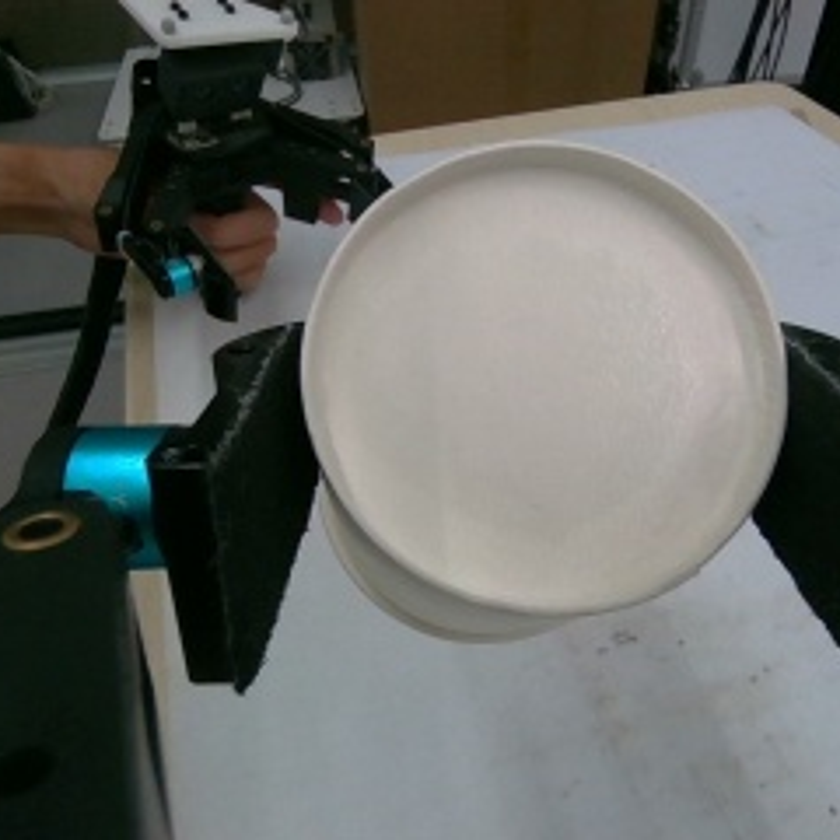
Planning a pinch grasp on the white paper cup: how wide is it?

0.058m

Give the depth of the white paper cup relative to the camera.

0.096m

